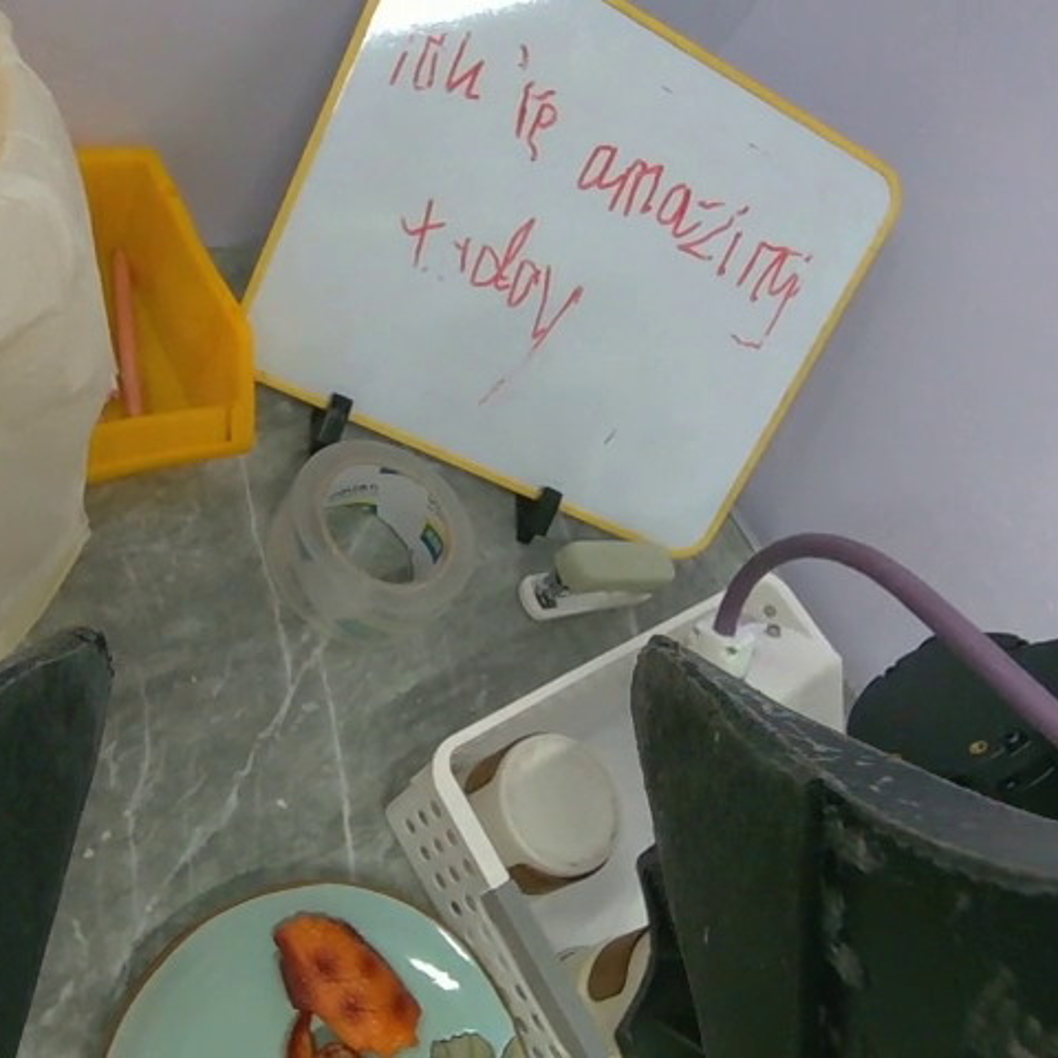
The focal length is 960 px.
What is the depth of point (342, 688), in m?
0.516
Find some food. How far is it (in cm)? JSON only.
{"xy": [347, 990], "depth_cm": 40.8}
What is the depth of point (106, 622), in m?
0.476
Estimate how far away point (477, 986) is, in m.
0.445
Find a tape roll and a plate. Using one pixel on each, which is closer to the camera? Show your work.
Tape roll: at (364, 483), depth ≈ 55.8 cm
Plate: at (210, 1008), depth ≈ 40.0 cm
Compare the depths: 40.0 < 55.8
Answer: plate
